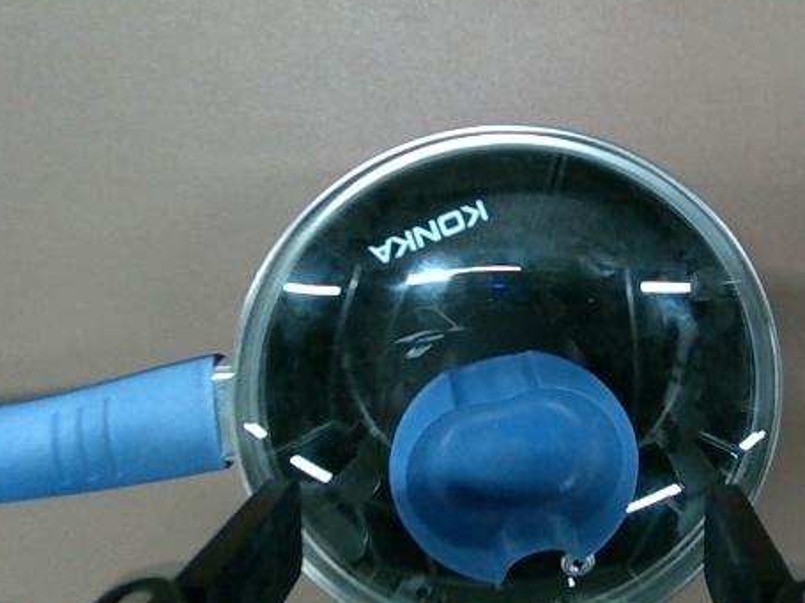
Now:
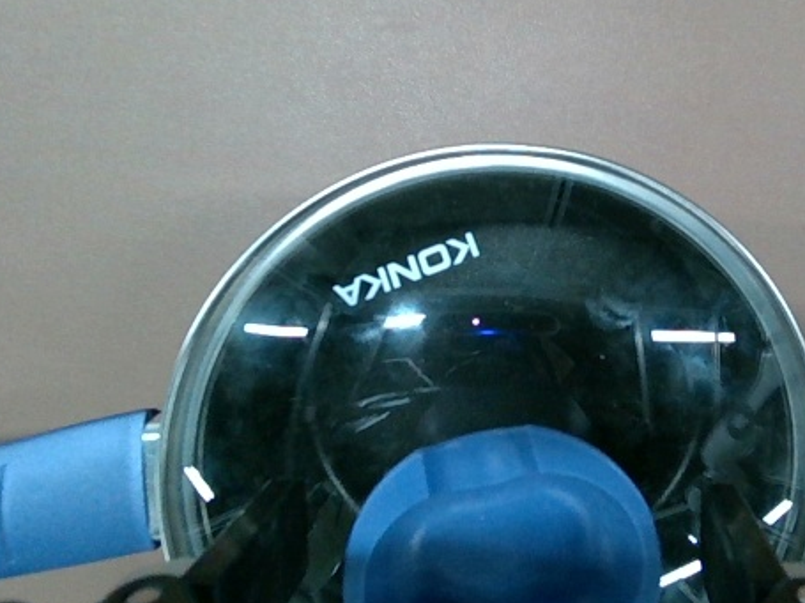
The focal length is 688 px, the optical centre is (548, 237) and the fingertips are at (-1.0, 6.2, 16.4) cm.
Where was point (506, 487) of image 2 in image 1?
[514, 400]
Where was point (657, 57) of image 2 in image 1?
[641, 39]
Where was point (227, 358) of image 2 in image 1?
[282, 308]
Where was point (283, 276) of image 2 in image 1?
[325, 240]
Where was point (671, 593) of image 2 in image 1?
[660, 508]
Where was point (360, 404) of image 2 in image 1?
[395, 342]
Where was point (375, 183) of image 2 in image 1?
[399, 160]
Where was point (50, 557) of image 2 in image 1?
[146, 473]
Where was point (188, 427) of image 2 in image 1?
[253, 365]
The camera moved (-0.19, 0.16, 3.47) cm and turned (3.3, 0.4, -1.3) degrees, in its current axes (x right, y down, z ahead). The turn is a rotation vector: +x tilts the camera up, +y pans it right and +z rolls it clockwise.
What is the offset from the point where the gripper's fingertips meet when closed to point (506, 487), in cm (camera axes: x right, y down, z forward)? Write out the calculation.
Same point in image 1: (514, 400)
Lens distortion: small
Corrected for the turn = (514, 400) rotated by (-3.3, -0.4, 1.3) degrees = (504, 442)
Parallax in y = 442 - 487 = -45 px
Pixels from centre = 442 - 237 = 205 px
Depth = (focal length * move down - pixels from centre * move ahead) / parallax = (688 * 0.16 - 205 * 3.47) / (-45) = (110.08 - 711.35) / (-45) = -601.27 / (-45) = 13.4 cm
Right of the camera = (x - centre x) * depth / focal length = (506 - 548) * 13.4 / 688 = -0.8 cm
Down from the camera = (y - centre y) * depth / focal length = (487 - 237) * 13.4 / 688 = 4.9 cm
From the fingertips = (right, down, depth) - fingertips = (-0.8, 4.9, 13.4) - (-1.0, 6.2, 16.4) = (0.2, -1.3, -3.0) cm
Is that point where the fingertips would close? maybe
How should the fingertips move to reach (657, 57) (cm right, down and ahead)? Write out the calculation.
Same point in image 1: (641, 39)
Lens distortion: small
Corrected for the turn = (641, 39) rotated by (-3.3, -0.4, 1.3) degrees = (639, 83)
Parallax in y = 83 - 57 = 26 px
Pixels from centre = 83 - 237 = -154 px
Depth = (focal length * move down - pixels from centre * move ahead) / parallax = (688 * 0.16 - (-154) * 3.47) / 26 = (110.08 - (-534.38)) / 26 = 644.46 / 26 = 24.8 cm
Right of the camera = (x - centre x) * depth / focal length = (657 - 548) * 24.8 / 688 = 3.9 cm
Down from the camera = (y - centre y) * depth / focal length = (57 - 237) * 24.8 / 688 = -6.5 cm
From the fingertips = (right, down, depth) - fingertips = (3.9, -6.5, 24.8) - (-1.0, 6.2, 16.4) = (4.9, -12.7, 8.4) cm
Is that point where the fingertips would close? no
